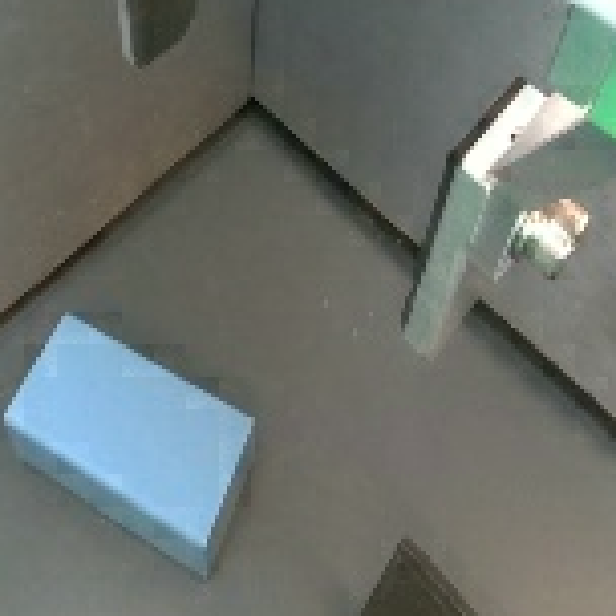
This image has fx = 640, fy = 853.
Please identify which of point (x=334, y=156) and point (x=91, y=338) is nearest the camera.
That would be point (x=91, y=338).
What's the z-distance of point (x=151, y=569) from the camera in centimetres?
Depth: 27.6 cm.
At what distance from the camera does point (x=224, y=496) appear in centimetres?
About 26.3 cm from the camera.
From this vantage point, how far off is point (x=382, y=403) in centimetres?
Point (x=382, y=403) sits about 32.6 cm away.
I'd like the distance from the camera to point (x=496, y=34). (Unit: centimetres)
Estimated at 34.5 cm.
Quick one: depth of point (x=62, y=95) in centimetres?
Its depth is about 33.0 cm.
